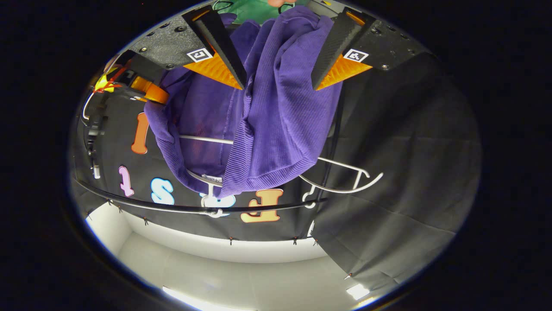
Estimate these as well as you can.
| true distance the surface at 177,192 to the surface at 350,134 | 1.185 m |
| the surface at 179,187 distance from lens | 0.702 m |
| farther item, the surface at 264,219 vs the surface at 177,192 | the surface at 264,219 |
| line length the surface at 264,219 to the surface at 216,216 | 0.757 m |
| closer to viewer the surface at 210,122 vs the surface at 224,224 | the surface at 210,122 |
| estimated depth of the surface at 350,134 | 0.747 m |
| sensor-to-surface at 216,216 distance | 0.266 m |
